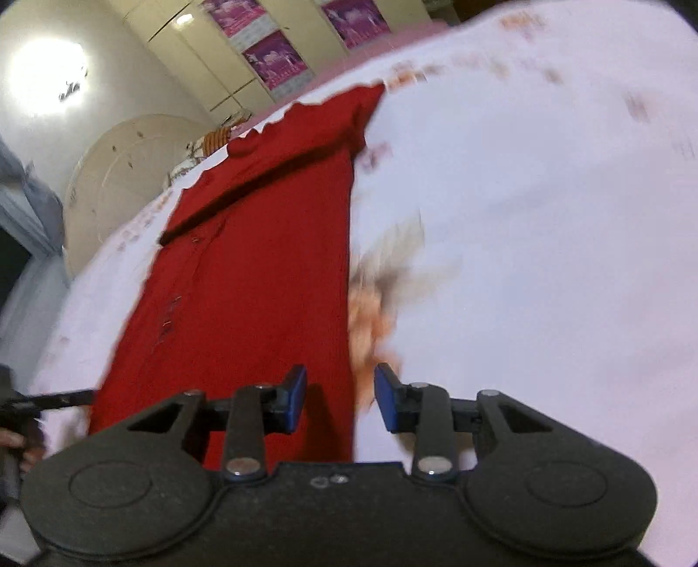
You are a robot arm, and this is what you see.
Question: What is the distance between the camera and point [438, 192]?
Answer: 24.3 centimeters

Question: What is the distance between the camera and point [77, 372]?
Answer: 51.2 centimeters

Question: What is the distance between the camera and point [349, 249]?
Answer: 25.7 centimeters

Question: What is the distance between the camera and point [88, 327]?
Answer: 59.6 centimeters

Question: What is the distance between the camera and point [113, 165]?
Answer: 148.2 centimeters

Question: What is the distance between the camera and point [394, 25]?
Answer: 192.8 centimeters

